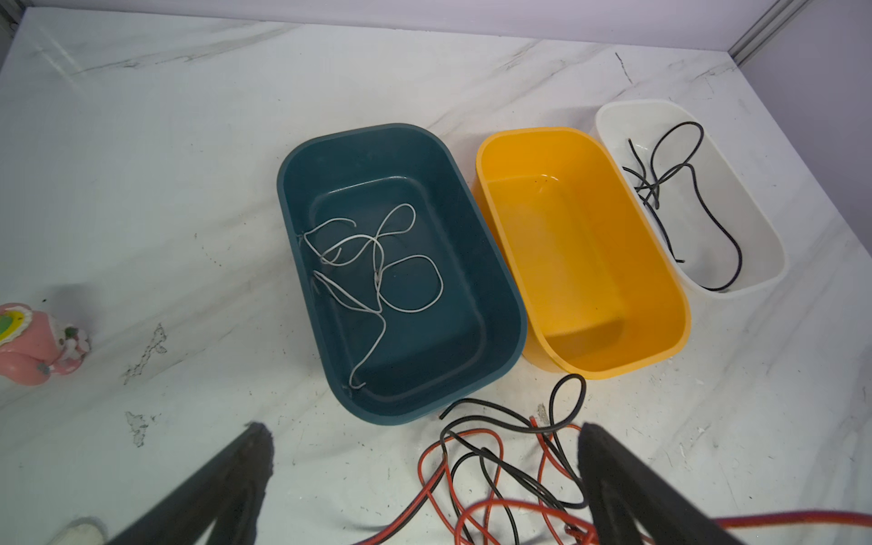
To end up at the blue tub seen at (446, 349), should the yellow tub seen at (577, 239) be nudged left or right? Left
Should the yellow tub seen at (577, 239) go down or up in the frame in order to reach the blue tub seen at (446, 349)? Down
